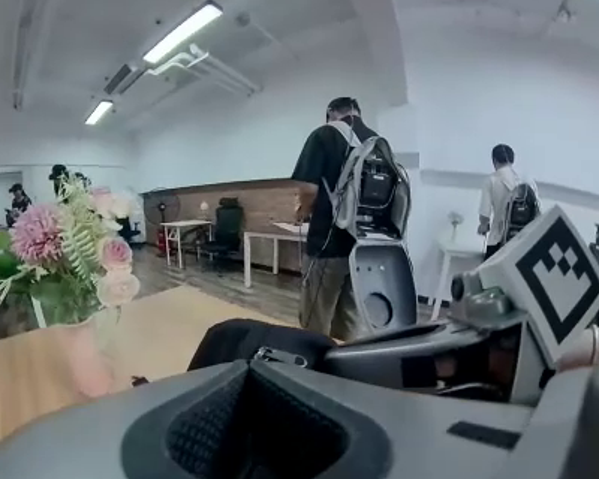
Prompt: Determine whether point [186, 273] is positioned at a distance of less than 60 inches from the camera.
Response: no

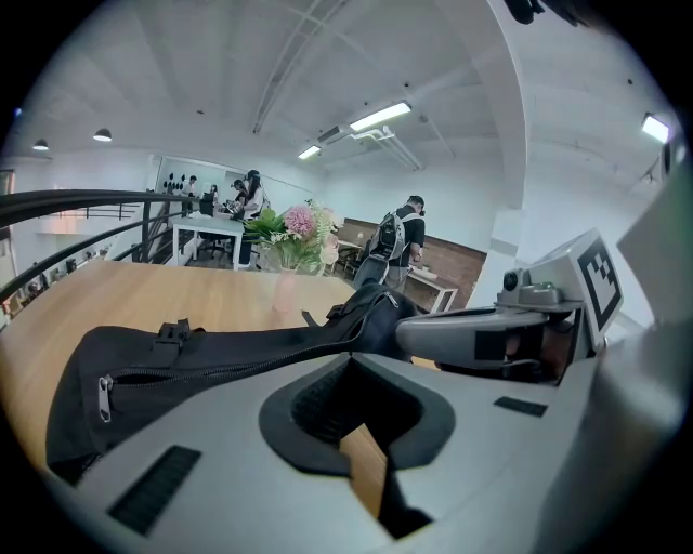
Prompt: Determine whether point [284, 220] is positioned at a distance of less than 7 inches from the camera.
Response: no

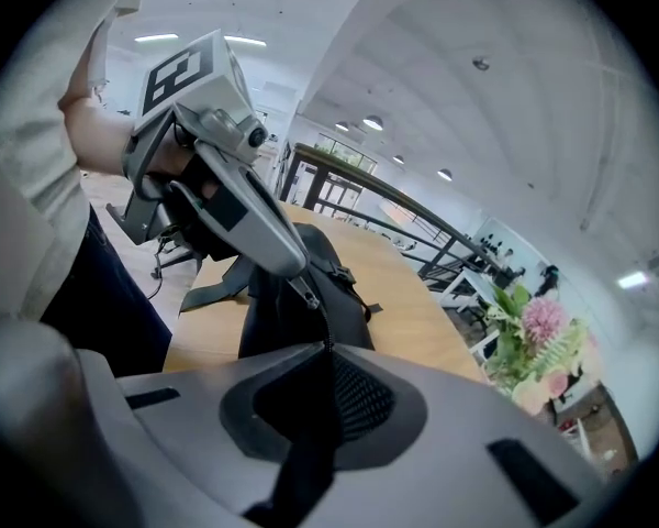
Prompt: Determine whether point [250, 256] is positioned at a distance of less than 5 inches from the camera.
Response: yes

